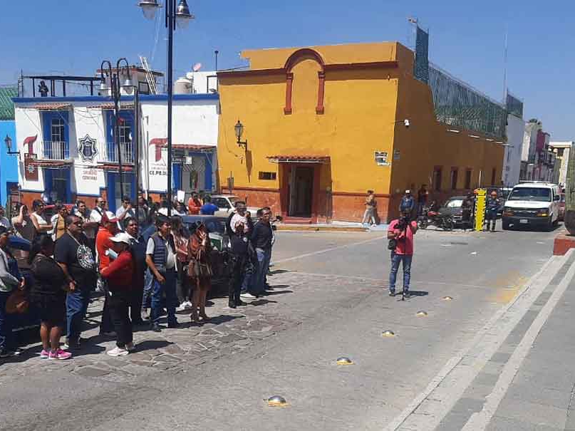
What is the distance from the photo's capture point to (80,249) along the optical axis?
640 cm

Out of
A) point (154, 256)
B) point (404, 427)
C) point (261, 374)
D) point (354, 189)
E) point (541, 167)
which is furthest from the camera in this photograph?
point (541, 167)

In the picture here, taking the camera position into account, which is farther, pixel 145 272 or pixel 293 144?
pixel 293 144

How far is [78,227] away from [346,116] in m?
19.3

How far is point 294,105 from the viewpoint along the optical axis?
25395 millimetres

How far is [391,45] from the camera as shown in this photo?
23.6 meters

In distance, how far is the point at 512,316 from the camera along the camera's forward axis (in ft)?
28.0

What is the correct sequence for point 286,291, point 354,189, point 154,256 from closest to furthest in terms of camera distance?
point 154,256, point 286,291, point 354,189

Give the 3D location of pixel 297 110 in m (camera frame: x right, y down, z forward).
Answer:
(0.43, -4.86, 25.38)

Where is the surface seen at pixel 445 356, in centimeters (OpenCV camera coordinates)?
(195, 176, 705)

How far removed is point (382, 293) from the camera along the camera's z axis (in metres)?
10.8

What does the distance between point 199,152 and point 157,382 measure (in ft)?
73.5

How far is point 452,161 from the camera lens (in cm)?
3405

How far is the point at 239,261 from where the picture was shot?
907cm

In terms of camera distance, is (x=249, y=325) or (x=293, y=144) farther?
(x=293, y=144)

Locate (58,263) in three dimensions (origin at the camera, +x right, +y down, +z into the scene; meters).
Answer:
(-2.69, 0.56, 6.19)

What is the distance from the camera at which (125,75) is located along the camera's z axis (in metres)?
30.2

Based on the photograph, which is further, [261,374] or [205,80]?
[205,80]

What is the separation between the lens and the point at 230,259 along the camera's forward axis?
9.35m

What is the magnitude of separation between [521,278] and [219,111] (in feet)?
58.4

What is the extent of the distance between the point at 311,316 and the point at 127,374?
3.68 meters

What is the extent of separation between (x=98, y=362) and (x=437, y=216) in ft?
62.5

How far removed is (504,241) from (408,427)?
54.3 feet
